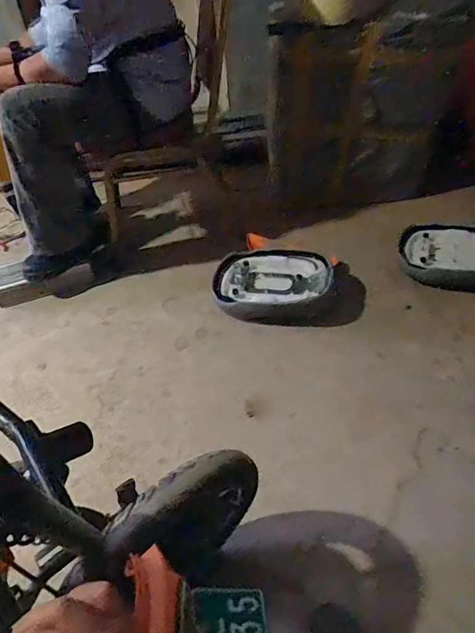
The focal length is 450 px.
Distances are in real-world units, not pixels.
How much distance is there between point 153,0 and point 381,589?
1573mm

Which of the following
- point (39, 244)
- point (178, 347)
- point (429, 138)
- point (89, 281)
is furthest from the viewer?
point (89, 281)

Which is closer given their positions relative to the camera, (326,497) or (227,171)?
(326,497)

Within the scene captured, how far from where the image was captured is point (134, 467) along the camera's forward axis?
1066 mm

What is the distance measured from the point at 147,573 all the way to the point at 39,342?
3.355ft

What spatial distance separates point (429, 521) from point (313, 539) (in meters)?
0.286

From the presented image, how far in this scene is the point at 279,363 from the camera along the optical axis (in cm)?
121.6

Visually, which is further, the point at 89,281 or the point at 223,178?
the point at 223,178

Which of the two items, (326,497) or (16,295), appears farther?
(16,295)

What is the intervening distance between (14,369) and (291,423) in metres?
0.786

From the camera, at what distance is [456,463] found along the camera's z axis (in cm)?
102.2

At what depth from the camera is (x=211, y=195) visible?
1.913 m

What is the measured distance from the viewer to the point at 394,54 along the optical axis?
112.9 centimetres

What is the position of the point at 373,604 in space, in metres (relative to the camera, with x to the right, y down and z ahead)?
(0.249, 0.527, 0.822)

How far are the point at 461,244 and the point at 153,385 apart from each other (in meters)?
1.176

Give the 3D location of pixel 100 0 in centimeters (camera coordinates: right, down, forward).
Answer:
(-37.2, -85.5, 121.6)

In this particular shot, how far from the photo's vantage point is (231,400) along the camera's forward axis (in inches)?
46.33

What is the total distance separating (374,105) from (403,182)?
0.212 m

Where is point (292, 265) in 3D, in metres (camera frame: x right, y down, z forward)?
(0.183, -0.169, 1.490)

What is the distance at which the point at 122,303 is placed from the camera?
62.21 inches

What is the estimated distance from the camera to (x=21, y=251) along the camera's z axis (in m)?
1.797

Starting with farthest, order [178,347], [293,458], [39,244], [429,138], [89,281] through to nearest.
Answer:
[89,281] > [39,244] > [178,347] > [293,458] > [429,138]

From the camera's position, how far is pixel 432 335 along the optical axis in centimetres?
148.9
